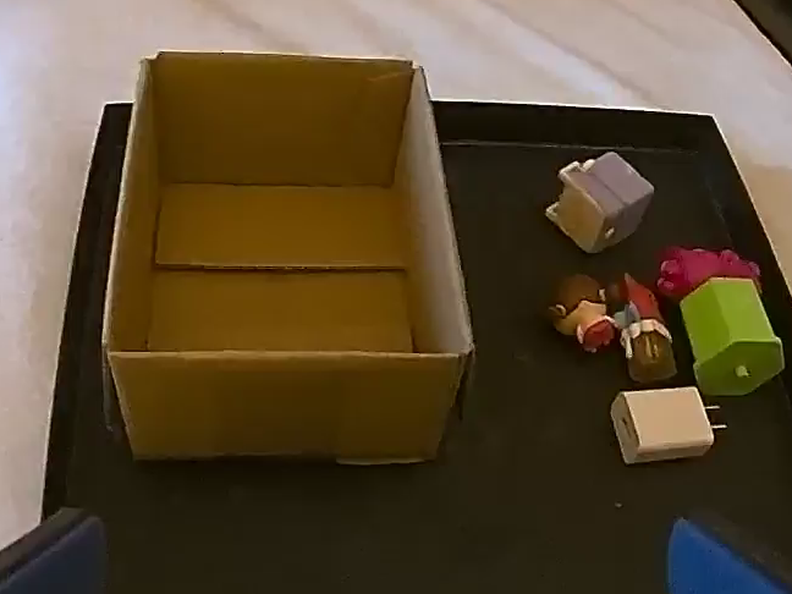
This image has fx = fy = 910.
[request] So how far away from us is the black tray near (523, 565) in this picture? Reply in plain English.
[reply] Looks like 41.9 centimetres.
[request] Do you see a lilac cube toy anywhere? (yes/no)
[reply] yes
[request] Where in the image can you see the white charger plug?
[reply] (664, 427)
